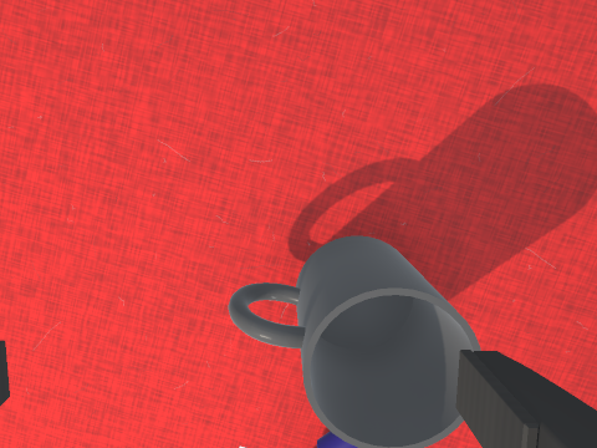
tool tip to the mug along axis:
20 cm
axial distance tip to the spot at pixel (x=437, y=275):
20 cm
the mug left or right of hand:
right
